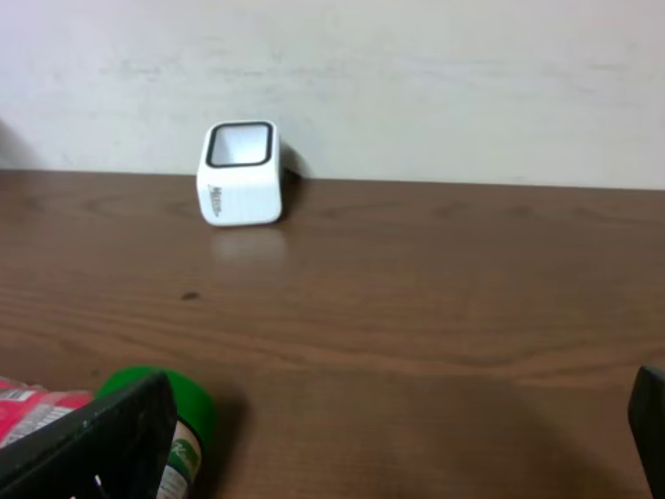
distance from fingertips to the green-lidded jar: 196 millimetres.
